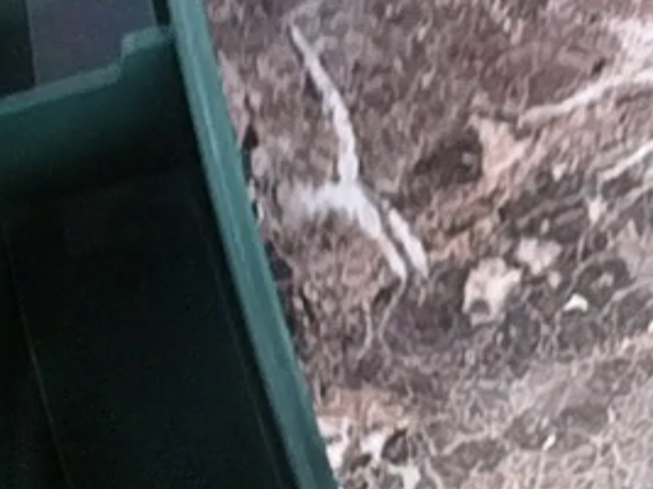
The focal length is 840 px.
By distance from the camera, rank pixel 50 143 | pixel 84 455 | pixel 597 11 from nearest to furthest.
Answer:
pixel 50 143 → pixel 84 455 → pixel 597 11

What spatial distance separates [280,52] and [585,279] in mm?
98

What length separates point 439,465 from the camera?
0.649 ft

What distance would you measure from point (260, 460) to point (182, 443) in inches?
0.75

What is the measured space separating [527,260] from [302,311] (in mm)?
57

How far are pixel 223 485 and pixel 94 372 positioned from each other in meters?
0.04

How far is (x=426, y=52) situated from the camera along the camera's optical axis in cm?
21.4

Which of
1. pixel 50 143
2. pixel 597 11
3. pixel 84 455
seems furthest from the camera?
pixel 597 11

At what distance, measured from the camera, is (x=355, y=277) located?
0.20 m

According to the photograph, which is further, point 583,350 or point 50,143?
point 583,350

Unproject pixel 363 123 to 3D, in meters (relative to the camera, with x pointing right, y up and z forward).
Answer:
(0.009, 0.031, 0.211)

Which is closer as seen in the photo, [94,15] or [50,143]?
[50,143]

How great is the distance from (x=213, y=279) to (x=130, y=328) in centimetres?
2.4

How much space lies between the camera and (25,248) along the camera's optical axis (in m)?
0.20

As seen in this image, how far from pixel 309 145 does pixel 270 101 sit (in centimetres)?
1.5

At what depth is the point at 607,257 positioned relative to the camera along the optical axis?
206 mm

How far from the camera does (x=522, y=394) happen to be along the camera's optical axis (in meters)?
0.20

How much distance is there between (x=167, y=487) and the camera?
19.6 cm

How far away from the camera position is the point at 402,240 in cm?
20.7

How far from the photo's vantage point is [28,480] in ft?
0.57

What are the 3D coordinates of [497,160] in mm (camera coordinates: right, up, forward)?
(44, 21, 210)

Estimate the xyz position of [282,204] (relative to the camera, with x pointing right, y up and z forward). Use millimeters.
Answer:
(-11, 10, 208)
